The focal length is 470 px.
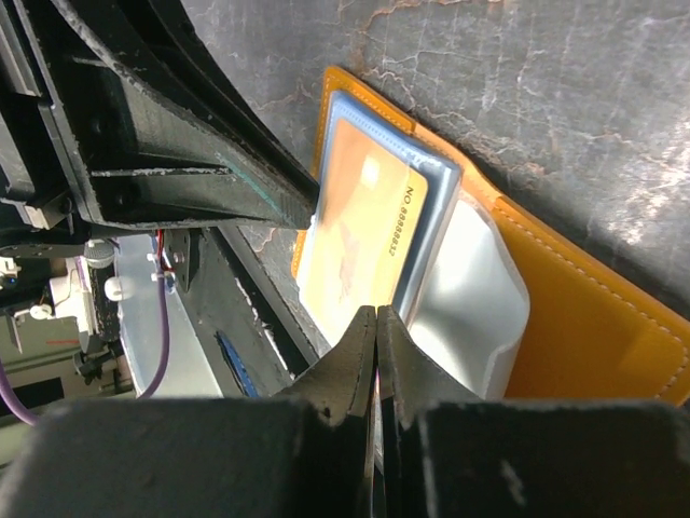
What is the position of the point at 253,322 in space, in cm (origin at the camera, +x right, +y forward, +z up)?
(-5.8, 30.4, -4.0)

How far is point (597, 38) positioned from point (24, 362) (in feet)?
17.611

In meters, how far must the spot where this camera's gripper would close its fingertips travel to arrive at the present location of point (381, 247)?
0.023

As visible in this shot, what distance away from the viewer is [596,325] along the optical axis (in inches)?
4.10

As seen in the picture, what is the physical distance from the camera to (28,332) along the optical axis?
174.58 inches

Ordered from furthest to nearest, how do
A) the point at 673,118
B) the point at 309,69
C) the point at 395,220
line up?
the point at 309,69
the point at 395,220
the point at 673,118

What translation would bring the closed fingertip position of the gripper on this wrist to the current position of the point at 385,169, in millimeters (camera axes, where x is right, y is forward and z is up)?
(3, 1, 46)

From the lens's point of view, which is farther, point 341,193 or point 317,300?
point 317,300

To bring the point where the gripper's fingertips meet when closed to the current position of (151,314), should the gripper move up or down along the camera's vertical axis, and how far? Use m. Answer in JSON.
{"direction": "down", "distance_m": 0.052}

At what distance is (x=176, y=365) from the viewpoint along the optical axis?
50.9 cm

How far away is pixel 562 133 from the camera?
0.355 feet

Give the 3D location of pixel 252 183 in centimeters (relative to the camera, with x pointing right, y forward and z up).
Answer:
(-3.5, 18.0, 2.8)

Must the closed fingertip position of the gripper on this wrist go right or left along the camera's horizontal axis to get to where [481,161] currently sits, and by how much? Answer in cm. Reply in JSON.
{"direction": "right", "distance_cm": 2.8}

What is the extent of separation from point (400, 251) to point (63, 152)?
0.411 feet

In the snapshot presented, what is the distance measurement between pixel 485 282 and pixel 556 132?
0.140 feet

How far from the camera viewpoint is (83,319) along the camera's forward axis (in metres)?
1.354

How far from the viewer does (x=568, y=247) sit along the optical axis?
0.353ft

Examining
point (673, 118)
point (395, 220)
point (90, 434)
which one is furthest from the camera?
point (395, 220)

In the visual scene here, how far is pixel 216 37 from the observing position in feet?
0.936

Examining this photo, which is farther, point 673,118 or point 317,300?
point 317,300

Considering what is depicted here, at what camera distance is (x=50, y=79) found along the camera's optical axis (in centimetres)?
15.2

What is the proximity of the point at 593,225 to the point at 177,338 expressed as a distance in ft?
1.502

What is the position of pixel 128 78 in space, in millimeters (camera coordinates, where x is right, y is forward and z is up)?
(-68, 153, 57)

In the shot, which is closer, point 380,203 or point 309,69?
point 380,203

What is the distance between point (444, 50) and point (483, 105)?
0.023 m

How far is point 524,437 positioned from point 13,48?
0.178 meters

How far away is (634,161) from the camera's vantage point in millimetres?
95
